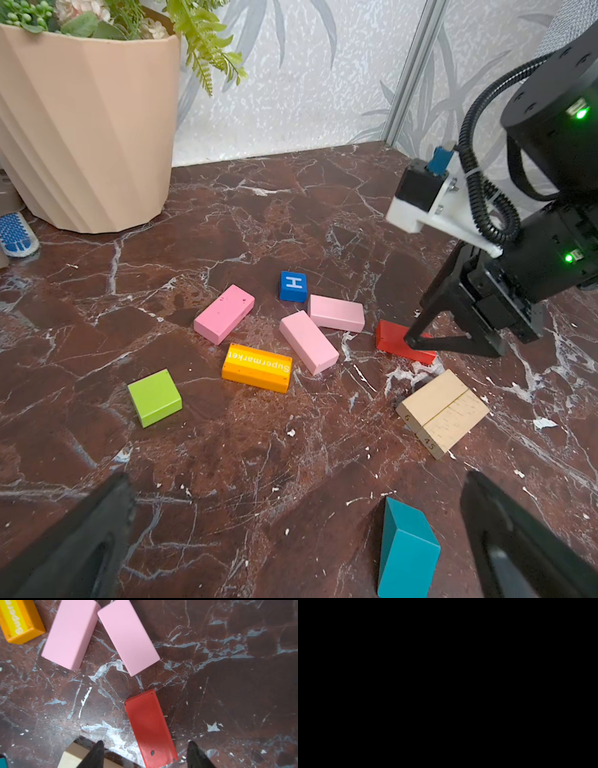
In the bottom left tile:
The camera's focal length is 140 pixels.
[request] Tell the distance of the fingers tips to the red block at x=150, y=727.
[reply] 1.0 inches
